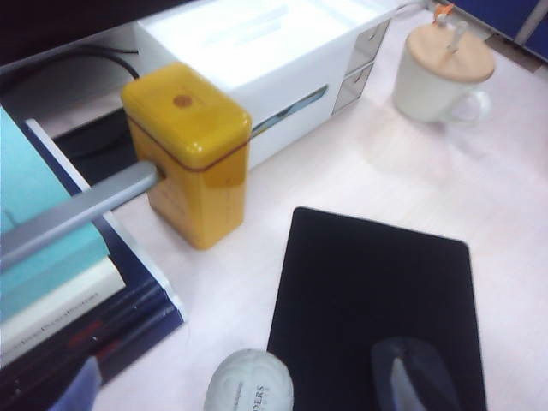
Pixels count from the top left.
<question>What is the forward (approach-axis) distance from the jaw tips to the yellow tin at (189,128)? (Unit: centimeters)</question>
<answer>18.7</answer>
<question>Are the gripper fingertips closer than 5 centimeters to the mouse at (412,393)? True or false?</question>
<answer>true</answer>
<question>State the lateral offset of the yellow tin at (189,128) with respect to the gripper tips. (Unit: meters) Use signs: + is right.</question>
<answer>-0.054</answer>
